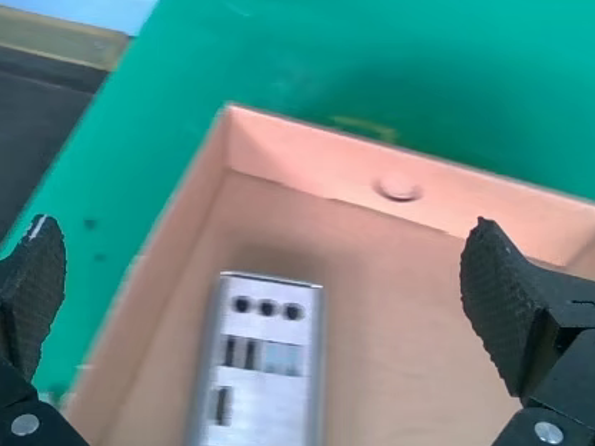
**Estimate the camera's range to the strip @ <259, 376>.
(a) 27 cm (b) 52 cm**
a

**What's the range from the camera to the box @ <542, 212>?
(a) 107 cm (b) 30 cm (c) 16 cm (d) 57 cm**
b

**Guess how far the spot at pixel <222, 342> is from the lens.
(a) 27 cm (b) 14 cm**
a

**How far would I have to move to get from the strip @ <259, 376> to the box @ <542, 212> in a straight line?
(a) 33 cm (b) 70 cm (c) 15 cm (d) 151 cm**
c

